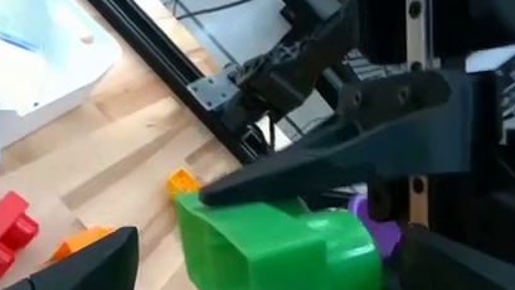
Input: What depth would a depth sensor at the camera report for the green block at (281, 260) in millimetres? No need to be exact.
Output: 86 mm
Input: Estimate the left/right move needed to align the gripper with the orange block at (180, 178). (Unit: millimetres) No need to be exact.
Output: 70 mm left
Input: What's the remaining forward stroke to the orange block at (180, 178) in millimetres? No need to be exact.
Output: 357 mm
